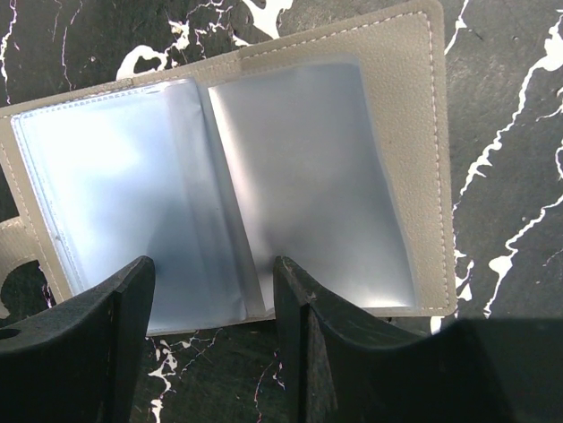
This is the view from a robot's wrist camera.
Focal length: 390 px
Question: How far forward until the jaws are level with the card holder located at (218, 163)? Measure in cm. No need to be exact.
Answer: 2 cm

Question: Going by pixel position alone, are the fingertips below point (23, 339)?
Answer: no

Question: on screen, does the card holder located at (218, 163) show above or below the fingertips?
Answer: above

